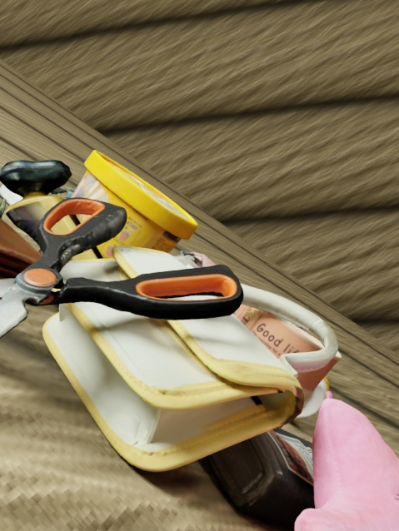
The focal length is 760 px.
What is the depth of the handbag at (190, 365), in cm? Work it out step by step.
Endpoints: (43, 339), (337, 341)
Physical size ≈ 19.5 cm
Size in pixels = √((337 − 43)² + (341 − 339)²) = 294 px
Distance = focal length × physical size ÷ size in pixels = 760 × 19.5 ÷ 294 = 50.4 cm
